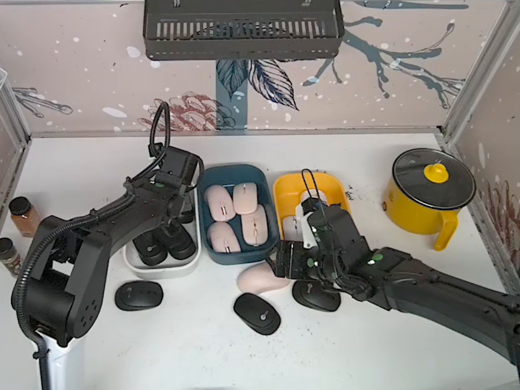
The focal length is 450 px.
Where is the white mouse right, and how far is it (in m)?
(291, 225), 1.014 m
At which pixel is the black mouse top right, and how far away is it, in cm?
(310, 291), 90.4 cm
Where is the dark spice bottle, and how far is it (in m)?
(1, 247), 0.893 m
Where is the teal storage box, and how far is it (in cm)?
(238, 206), 104.2 cm
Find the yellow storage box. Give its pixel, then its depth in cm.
(333, 189), 104.2 cm
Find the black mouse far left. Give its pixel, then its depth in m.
(130, 295), 0.904 m
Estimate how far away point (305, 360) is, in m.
0.84
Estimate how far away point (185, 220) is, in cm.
102.9
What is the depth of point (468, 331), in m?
0.52
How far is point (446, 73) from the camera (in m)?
1.14
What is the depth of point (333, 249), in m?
0.68
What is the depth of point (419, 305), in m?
0.57
